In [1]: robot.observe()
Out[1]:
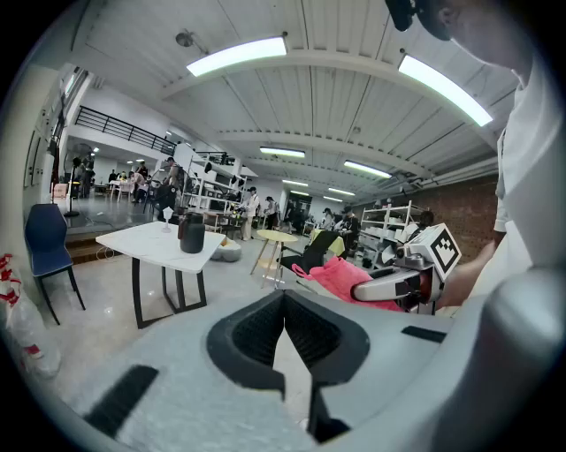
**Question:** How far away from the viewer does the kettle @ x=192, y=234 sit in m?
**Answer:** 0.63 m

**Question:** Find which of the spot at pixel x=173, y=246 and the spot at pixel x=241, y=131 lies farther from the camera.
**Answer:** The spot at pixel x=241, y=131

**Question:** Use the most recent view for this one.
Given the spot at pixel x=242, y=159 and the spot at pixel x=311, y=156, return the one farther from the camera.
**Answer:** The spot at pixel x=242, y=159

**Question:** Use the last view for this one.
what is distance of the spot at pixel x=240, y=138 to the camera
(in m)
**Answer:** 3.15 m

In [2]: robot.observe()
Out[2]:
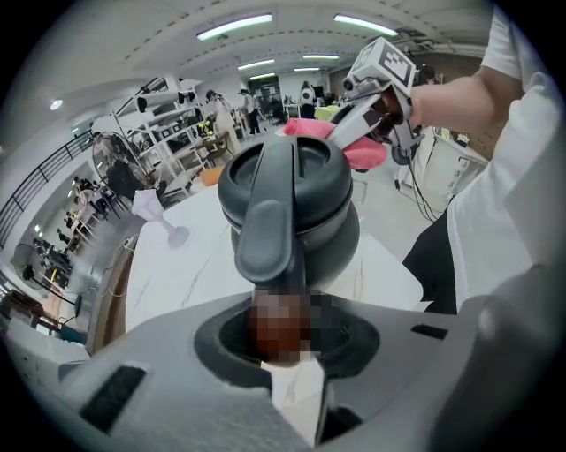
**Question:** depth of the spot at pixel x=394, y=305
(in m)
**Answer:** 0.18 m

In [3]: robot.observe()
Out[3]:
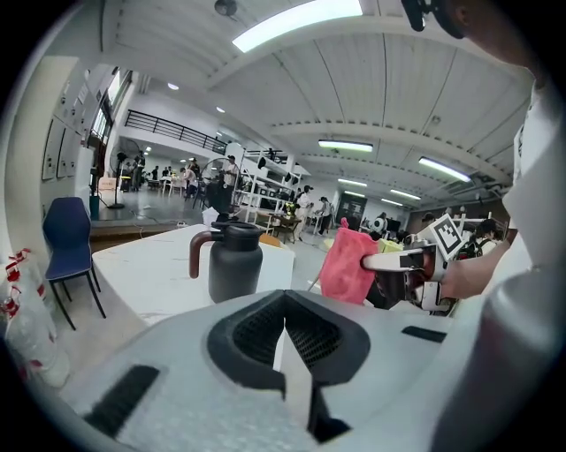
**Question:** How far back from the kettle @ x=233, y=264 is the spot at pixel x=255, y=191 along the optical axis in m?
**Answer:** 2.85 m

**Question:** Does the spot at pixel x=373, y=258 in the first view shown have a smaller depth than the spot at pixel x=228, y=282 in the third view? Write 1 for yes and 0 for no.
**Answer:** 0

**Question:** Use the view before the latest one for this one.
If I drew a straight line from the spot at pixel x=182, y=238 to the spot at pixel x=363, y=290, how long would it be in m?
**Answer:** 0.48 m

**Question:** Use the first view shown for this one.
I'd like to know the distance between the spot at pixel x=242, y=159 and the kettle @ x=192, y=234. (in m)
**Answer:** 5.07 m

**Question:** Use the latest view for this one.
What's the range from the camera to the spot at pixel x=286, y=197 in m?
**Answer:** 4.12 m

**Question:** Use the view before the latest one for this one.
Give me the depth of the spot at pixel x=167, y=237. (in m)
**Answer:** 0.37 m

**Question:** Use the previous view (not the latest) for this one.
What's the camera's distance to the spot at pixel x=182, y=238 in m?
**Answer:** 0.35 m

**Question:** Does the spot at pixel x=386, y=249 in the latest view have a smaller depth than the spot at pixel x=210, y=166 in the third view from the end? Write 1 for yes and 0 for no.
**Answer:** 1

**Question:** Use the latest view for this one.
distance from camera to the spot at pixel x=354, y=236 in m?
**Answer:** 0.21 m

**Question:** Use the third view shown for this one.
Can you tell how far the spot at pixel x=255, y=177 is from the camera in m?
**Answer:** 2.70 m

